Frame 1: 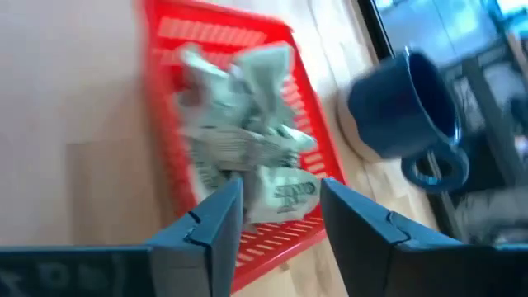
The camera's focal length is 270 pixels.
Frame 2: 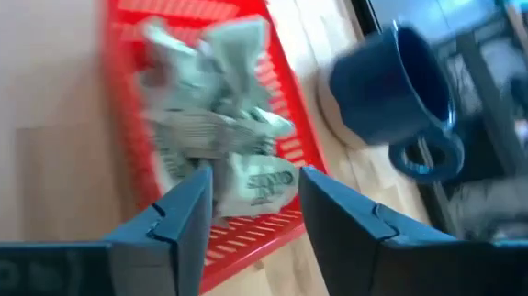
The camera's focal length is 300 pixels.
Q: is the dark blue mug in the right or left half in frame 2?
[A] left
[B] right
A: [B] right
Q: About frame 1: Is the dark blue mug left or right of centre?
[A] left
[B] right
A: [B] right
